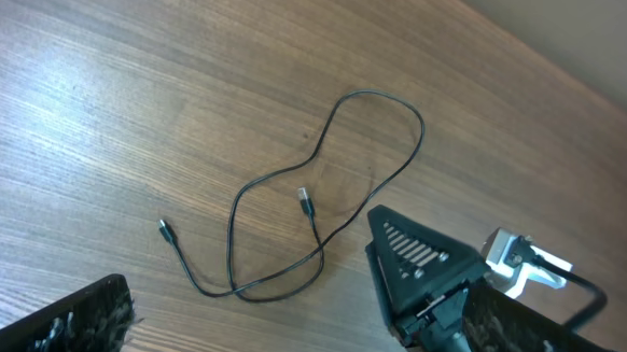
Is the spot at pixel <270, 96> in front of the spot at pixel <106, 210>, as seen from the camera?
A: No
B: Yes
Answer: A
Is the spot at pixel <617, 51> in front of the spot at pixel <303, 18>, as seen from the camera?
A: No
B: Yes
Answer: A
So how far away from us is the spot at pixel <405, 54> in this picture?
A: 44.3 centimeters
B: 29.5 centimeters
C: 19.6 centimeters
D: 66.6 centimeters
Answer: A
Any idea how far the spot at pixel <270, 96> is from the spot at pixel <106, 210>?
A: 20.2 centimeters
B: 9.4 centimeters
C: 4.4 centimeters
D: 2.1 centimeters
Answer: A
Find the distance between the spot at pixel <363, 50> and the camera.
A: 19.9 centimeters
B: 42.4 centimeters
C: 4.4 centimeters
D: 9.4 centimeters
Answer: B
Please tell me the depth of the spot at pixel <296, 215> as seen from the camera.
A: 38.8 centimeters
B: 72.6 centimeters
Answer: A
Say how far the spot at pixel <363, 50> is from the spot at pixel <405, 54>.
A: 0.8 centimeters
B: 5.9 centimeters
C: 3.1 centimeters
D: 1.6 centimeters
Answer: B
